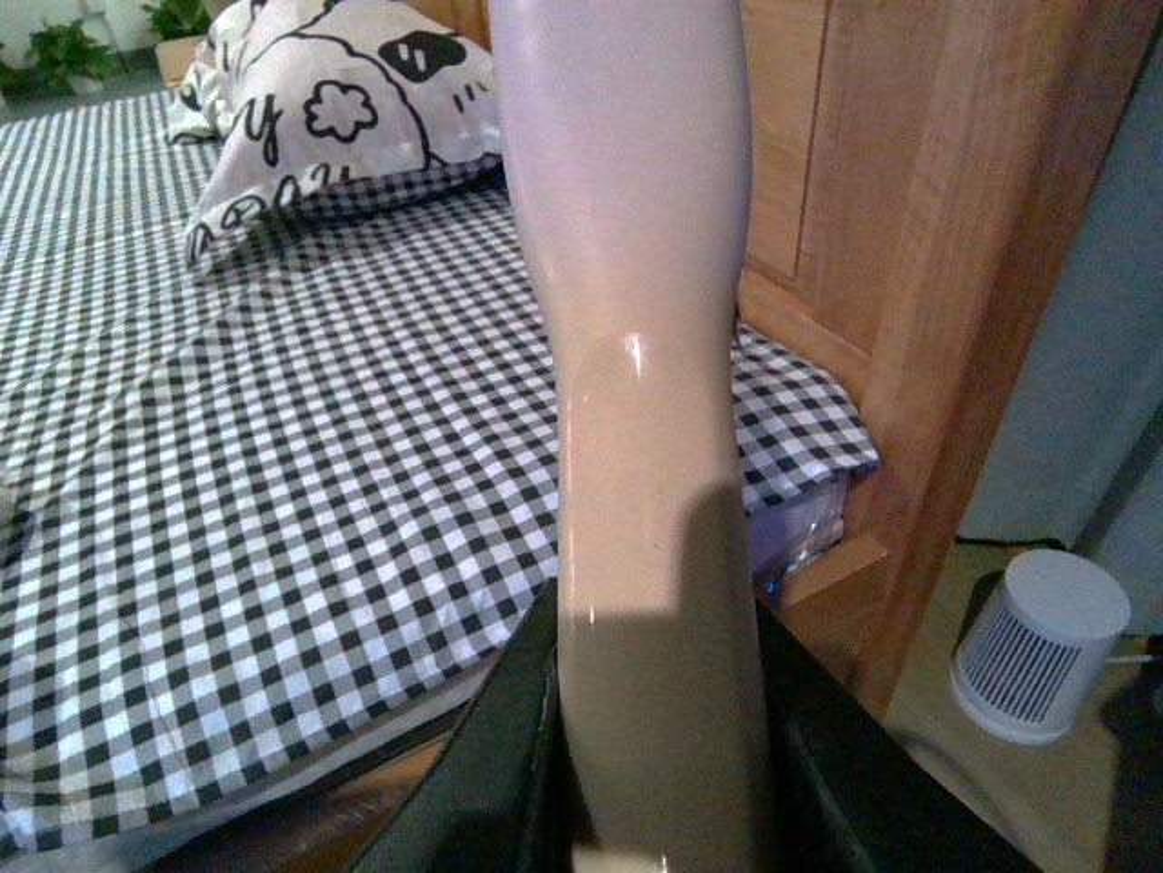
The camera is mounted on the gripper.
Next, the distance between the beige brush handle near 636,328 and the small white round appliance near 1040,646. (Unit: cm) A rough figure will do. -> Approximately 85 centimeters
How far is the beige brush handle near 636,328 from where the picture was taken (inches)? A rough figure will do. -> Approximately 4 inches
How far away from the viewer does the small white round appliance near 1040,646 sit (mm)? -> Approximately 754 millimeters
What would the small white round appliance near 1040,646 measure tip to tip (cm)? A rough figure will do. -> Approximately 23 centimeters
